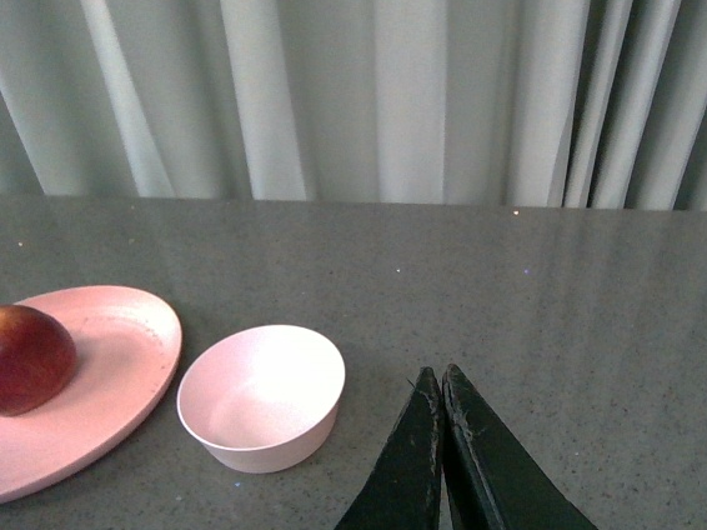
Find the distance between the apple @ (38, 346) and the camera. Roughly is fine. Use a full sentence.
The apple @ (38, 346) lies at roughly 39 cm from the camera.
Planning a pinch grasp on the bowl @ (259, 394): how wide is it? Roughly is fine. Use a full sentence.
In reality, the bowl @ (259, 394) is 12 cm wide.
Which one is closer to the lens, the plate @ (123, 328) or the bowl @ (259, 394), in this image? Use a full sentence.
Between the plate @ (123, 328) and the bowl @ (259, 394), the one more in the foreground is the bowl.
